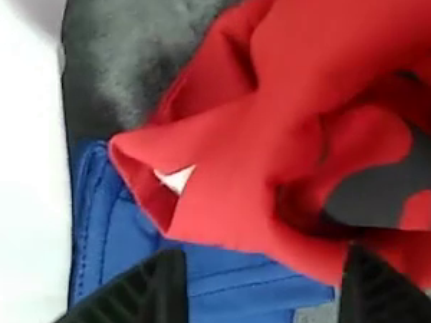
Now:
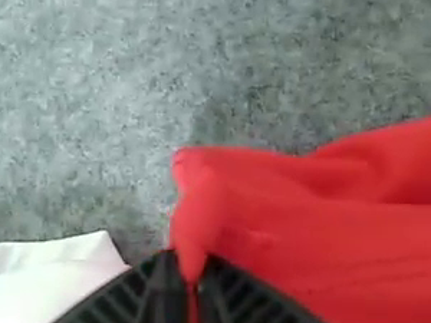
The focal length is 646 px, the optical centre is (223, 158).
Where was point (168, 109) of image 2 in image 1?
out of view
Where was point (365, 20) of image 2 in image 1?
out of view
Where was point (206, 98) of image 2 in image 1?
out of view
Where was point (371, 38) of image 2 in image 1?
out of view
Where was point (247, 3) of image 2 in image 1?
out of view
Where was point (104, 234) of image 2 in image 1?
out of view
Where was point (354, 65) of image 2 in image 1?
out of view
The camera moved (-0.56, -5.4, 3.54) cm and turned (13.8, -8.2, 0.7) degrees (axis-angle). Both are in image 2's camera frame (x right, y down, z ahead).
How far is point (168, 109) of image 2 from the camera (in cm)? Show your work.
Match in image 1: out of view, so can't triangulate
Estimated depth: about 20.3 cm
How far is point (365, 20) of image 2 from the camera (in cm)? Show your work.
Match in image 1: out of view, so can't triangulate
Estimated depth: about 19.0 cm
